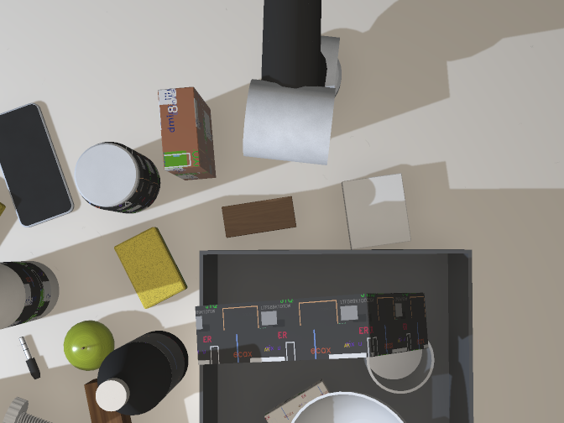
Q: Camera-to-surface at (300, 400) range?
(A) 82 centimeters (B) 55 centimeters (C) 124 centimeters
A: C
Q: How far does the camera sit from the bottle at (141, 373)?
(A) 155 centimeters (B) 227 centimeters (C) 106 centimeters
A: C
Q: What's the range from the camera to the surface at (253, 216)?
(A) 126 centimeters (B) 60 centimeters
A: A
Q: How far away does the surface at (231, 298) sit from the point where this was shot?
(A) 263 centimeters (B) 62 centimeters (C) 542 centimeters (D) 128 centimeters
A: D
Q: The surface at (154, 268) — depth?
(A) 264 centimeters (B) 126 centimeters (C) 1161 centimeters (D) 553 centimeters
A: B
Q: Say the depth of the surface at (259, 394).
(A) 75 centimeters (B) 127 centimeters
A: B
